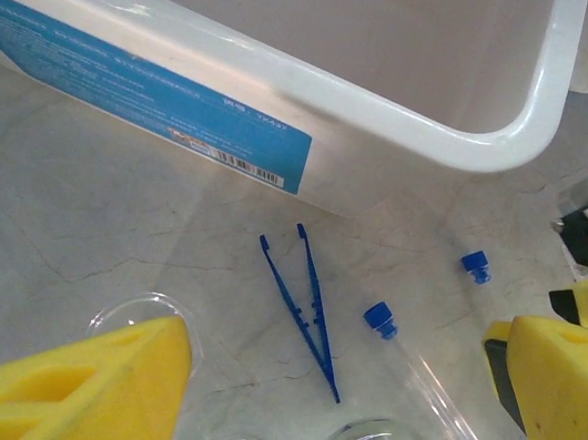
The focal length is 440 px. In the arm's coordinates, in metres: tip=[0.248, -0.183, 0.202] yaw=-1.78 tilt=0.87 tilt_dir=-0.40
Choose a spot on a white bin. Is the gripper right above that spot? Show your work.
White bin: at (335, 47)
Going straight down, the gripper lands at: (279, 350)
Offset right in the image ≈ 0.030 m
Offset up in the image ≈ 0.215 m
Image right, in the arm's axes = (cos(yaw), sin(yaw)) = (cos(-1.78), sin(-1.78)) = (-0.208, -0.978)
Image up, in the arm's axes = (-sin(yaw), cos(yaw)) = (0.978, -0.208)
Move = offset right × image right + offset up × image up = 0.030 × (-0.208, -0.978) + 0.215 × (0.978, -0.208) = (0.204, -0.074) m
New position = tip + move = (0.248, -0.183) + (0.204, -0.074) = (0.452, -0.257) m
Distance to move = √(0.204² + (-0.074)²) = 0.217 m
Lined up (within 0.02 m)? 0.217 ≥ 0.02, so no
